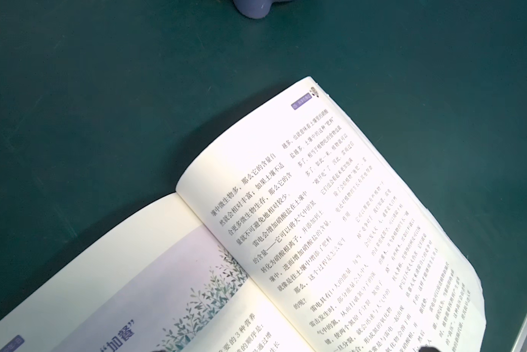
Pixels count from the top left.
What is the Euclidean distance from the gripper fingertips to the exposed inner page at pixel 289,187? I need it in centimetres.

9.7 cm

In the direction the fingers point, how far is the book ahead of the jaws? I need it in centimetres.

6.7 cm

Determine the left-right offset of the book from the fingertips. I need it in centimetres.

left 0.2 cm

